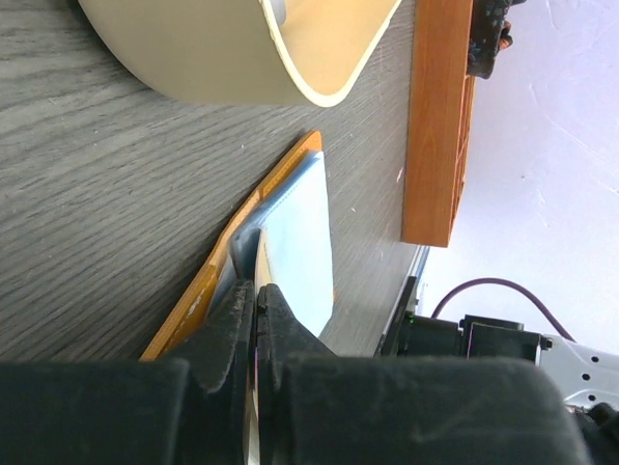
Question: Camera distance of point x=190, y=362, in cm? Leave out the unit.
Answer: 7.8

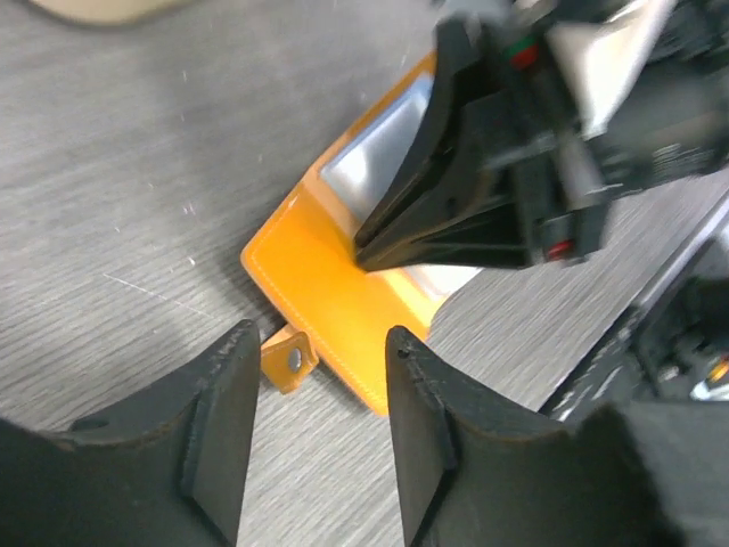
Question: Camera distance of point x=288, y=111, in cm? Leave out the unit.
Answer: 24.6

